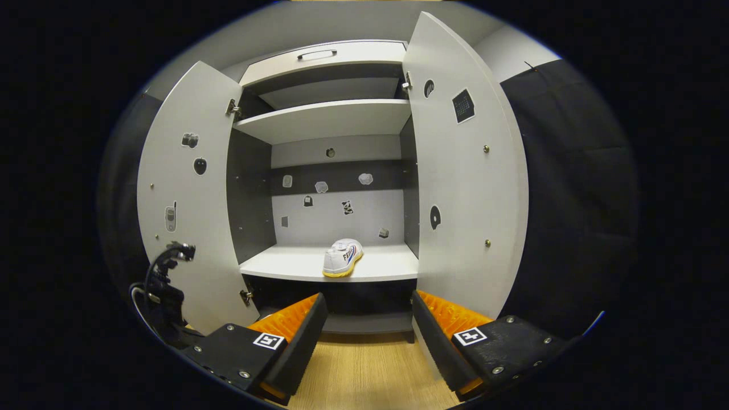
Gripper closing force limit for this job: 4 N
Guess how far the point at (304, 201) is from the lens.
64.0 centimetres.
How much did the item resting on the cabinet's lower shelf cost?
The photo can't tell us what it cost.
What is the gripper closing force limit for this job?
The gripper closing force limit is 4 N.
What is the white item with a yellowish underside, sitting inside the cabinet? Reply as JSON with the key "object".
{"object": "shoe"}
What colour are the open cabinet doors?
White or pale grey
How far does the camera sit from the point at (260, 263)?
45.0 centimetres.
Say the depth of the point at (359, 211).
64.6 centimetres.
From the camera, how far is the cabinet near (318, 123)?
47.4 centimetres.
